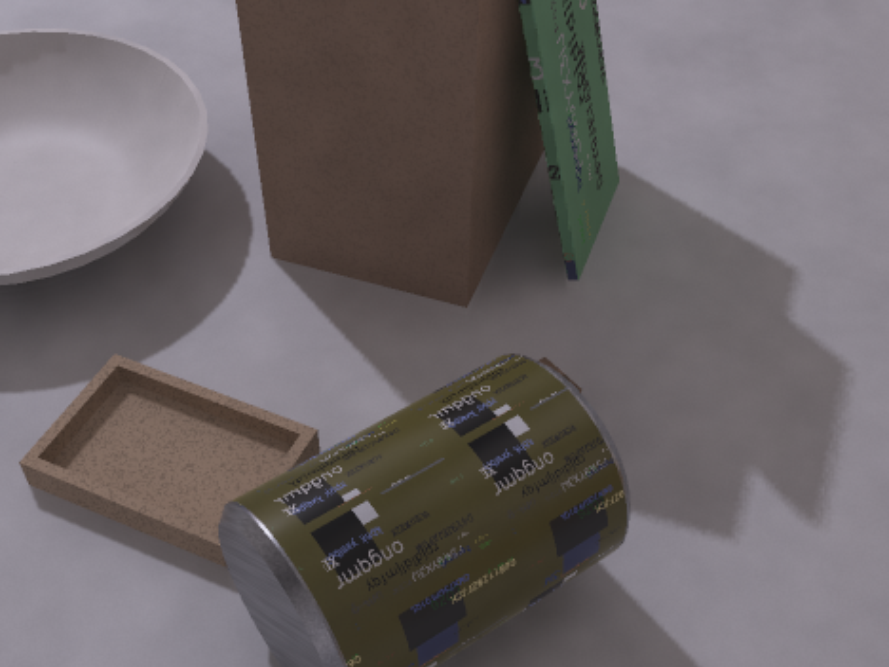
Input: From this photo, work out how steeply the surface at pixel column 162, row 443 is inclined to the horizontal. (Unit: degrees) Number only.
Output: 0
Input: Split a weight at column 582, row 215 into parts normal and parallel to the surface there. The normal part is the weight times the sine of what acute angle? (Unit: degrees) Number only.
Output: 14
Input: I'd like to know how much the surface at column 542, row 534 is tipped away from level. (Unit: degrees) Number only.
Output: 59
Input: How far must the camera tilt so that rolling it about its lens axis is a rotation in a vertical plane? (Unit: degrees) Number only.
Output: 46
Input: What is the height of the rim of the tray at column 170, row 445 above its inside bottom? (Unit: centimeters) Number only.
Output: 0.9
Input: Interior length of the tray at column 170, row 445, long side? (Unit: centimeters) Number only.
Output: 7.9
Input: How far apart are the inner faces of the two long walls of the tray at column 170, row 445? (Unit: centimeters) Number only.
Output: 4.9
